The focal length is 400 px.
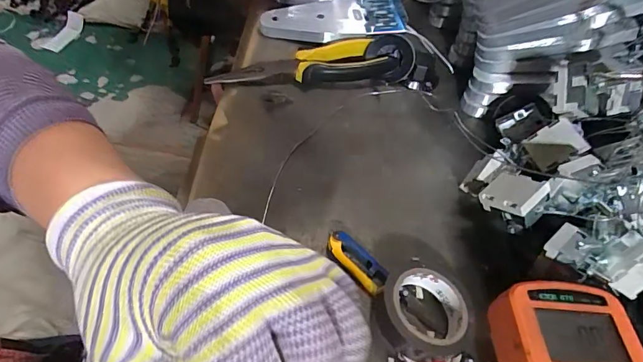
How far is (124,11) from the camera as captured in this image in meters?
1.590

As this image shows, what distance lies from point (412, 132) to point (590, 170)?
0.496ft

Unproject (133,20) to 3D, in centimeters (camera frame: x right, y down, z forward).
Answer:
(-76.0, -64.5, 158.0)

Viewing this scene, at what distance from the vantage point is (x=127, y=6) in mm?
1606

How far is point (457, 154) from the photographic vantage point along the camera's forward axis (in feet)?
1.276

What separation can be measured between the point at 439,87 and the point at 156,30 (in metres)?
1.478

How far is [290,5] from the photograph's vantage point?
0.480 metres

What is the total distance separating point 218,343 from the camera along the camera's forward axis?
0.110 metres

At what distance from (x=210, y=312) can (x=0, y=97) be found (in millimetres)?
211

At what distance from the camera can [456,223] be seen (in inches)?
13.21

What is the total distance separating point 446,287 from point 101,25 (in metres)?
1.732

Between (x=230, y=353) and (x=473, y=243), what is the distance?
25.8cm

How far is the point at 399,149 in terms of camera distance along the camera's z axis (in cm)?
37.7

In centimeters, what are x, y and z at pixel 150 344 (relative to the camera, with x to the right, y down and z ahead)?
(-5.7, 5.5, 13.1)

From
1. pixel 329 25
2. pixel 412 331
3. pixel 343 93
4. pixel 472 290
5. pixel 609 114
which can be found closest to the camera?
pixel 412 331

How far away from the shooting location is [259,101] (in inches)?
15.47

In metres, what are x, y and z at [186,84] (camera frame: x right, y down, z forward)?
(-0.496, -0.353, 1.448)

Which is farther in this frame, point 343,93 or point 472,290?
point 343,93

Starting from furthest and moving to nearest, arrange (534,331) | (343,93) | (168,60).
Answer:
(168,60) → (343,93) → (534,331)

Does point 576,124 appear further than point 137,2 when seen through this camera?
No

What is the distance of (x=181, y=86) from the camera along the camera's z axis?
1455 mm

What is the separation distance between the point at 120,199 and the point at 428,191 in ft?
0.828

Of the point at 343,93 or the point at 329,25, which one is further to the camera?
the point at 329,25
